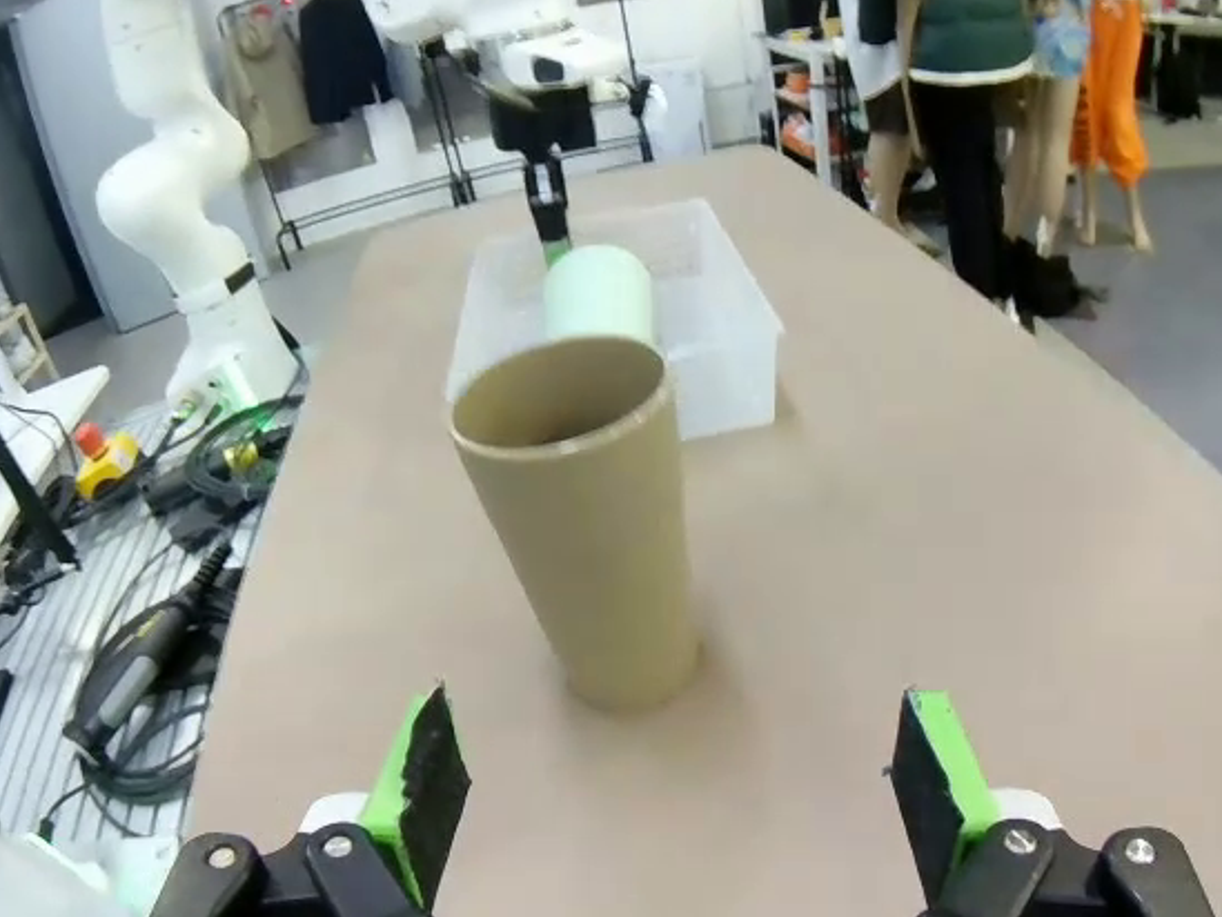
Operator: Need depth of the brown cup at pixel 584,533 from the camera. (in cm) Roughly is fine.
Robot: Approximately 29 cm
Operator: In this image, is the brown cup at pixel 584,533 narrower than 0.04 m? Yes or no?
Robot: No
